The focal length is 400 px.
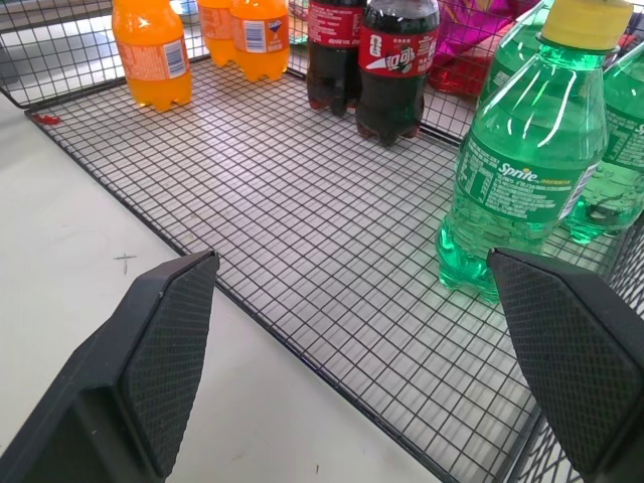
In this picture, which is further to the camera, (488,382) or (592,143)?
(488,382)

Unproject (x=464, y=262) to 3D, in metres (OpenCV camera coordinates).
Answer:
(0.088, 0.012, 0.238)

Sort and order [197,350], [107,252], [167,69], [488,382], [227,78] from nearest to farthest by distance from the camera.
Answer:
[197,350]
[488,382]
[107,252]
[167,69]
[227,78]

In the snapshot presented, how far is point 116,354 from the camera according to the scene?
0.197ft

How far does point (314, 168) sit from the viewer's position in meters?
0.35

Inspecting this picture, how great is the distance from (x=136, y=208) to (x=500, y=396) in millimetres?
278

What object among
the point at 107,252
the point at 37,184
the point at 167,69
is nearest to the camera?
the point at 107,252

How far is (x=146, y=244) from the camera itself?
280 mm

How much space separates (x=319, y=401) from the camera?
0.675ft

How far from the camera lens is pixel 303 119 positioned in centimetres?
41.7

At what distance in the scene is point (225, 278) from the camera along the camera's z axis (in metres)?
0.26

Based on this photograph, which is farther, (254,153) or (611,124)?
(254,153)

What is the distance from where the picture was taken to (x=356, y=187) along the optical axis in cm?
33.7

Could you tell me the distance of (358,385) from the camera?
8.37 inches

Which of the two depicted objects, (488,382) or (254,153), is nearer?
(488,382)

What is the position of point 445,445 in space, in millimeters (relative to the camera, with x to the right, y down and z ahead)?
(62, 100, 193)

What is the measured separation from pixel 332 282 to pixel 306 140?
0.18 m

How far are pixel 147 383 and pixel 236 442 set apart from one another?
0.15m

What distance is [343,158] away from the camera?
1.206ft

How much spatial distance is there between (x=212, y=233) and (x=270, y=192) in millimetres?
63

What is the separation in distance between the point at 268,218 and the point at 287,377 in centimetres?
13.0

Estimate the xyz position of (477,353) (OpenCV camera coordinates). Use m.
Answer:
(0.093, 0.065, 0.229)

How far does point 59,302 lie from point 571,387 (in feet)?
0.88
